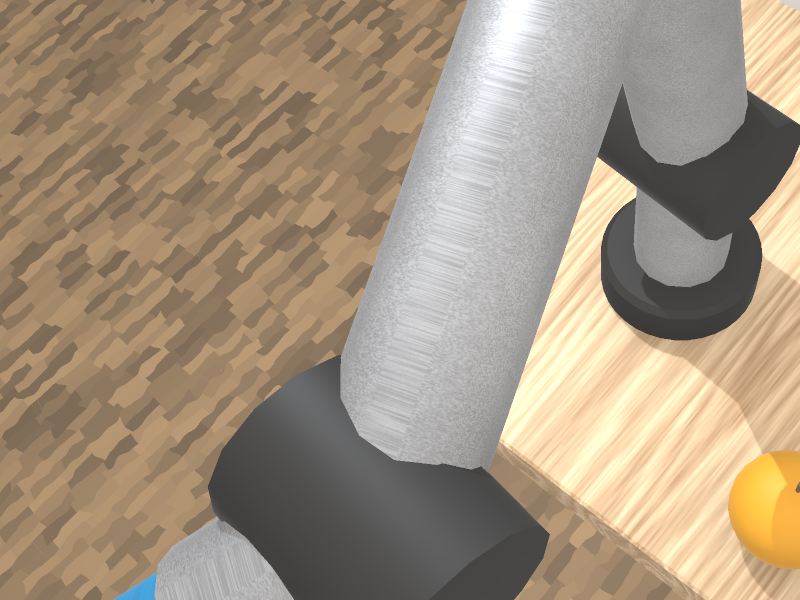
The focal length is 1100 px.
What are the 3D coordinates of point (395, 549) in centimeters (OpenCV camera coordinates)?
(-0.1, 7.0, 30.9)

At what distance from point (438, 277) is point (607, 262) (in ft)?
1.24

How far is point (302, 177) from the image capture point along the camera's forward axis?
6.066 ft

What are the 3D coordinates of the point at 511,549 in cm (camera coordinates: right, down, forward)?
(3.3, 7.4, 32.4)

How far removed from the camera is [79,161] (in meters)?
1.94

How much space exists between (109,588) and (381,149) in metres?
0.82

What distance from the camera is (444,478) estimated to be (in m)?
0.32

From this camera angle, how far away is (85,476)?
163.4 cm

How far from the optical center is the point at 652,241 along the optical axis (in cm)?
64.3

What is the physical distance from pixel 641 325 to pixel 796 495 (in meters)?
0.15

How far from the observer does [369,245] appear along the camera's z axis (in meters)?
1.76

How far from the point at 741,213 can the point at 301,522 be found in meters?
0.36

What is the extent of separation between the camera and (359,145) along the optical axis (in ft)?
6.12

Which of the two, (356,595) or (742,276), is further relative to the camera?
(742,276)

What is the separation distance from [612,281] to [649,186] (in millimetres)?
111

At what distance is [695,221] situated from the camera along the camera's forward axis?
0.57 metres

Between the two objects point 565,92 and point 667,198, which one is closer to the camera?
point 565,92

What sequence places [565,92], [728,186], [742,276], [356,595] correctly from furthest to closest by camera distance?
[742,276]
[728,186]
[565,92]
[356,595]

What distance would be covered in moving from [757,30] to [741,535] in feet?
1.30

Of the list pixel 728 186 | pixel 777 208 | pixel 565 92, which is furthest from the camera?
pixel 777 208

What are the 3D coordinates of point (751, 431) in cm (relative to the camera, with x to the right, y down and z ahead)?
(21.0, 7.8, 65.5)

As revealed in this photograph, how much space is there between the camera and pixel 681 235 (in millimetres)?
623

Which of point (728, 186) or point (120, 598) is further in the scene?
point (728, 186)
